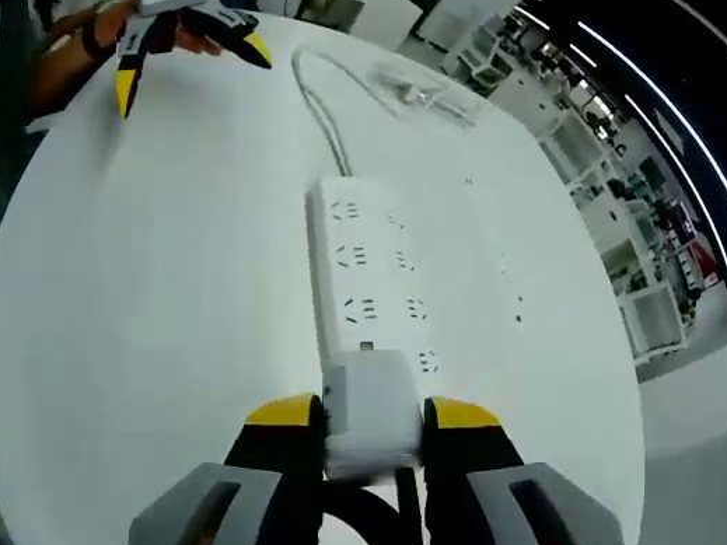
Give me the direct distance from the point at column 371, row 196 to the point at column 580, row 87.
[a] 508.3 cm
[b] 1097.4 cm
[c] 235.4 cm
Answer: a
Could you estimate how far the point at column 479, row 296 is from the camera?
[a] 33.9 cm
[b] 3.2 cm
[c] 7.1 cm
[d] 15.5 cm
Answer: a
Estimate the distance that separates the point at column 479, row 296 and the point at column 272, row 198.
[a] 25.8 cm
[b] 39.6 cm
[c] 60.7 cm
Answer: a
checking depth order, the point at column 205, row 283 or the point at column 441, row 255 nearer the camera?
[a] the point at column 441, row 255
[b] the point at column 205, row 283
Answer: b
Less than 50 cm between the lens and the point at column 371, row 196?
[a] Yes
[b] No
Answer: a
